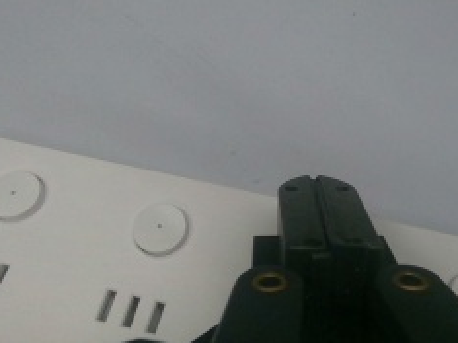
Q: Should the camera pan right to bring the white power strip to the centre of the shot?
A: no
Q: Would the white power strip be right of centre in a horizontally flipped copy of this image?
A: yes
